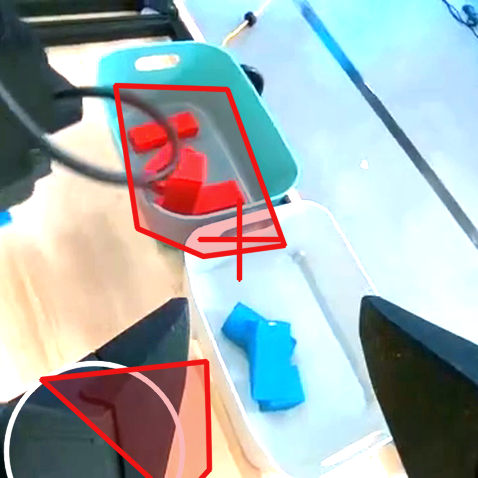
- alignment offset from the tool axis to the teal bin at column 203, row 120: 2 inches to the left / 0 inches up
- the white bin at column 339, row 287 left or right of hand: Right
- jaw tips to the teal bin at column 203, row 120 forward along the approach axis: 17 inches
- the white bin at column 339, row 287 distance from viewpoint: 15 inches
